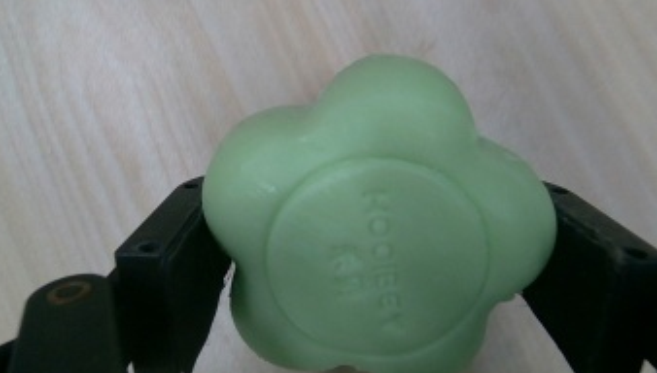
The z-distance from the camera to the spot at pixel x=374, y=339 is 7.4 centimeters.
The 3D distance between the spot at pixel x=504, y=243 and the spot at pixel x=374, y=339 comes to 2.8 centimeters.
A straight line from the spot at pixel x=278, y=115 to the spot at pixel x=525, y=0 would be 9.4 centimeters long.
Judging by eye, the spot at pixel x=278, y=115 is 7.2 centimeters from the camera.
The vector from the spot at pixel x=243, y=317 to the spot at pixel x=640, y=222 has a length of 11.8 centimeters.
Looking through the camera, the spot at pixel x=640, y=222 is about 12.5 centimeters away.
Ranking the spot at pixel x=504, y=243 and the spot at pixel x=525, y=0 by depth, the farther comes out as the spot at pixel x=525, y=0.
